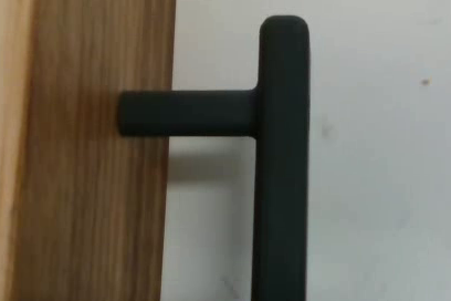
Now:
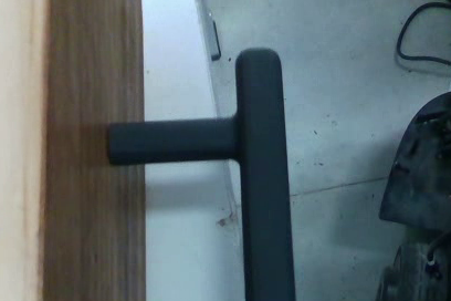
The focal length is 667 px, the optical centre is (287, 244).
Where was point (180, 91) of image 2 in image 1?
out of view
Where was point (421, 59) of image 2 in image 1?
out of view
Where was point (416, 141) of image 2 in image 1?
out of view
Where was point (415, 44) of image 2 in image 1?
out of view
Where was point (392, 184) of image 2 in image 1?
out of view
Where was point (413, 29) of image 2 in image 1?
out of view
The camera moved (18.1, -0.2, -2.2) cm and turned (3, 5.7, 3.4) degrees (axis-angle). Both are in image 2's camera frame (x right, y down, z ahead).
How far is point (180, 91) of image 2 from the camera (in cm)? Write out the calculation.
Same point in image 1: out of view, so can't triangulate
Depth ≈ 28.2 cm
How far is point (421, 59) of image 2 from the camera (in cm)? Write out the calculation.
Same point in image 1: out of view, so can't triangulate
Depth ≈ 86.2 cm
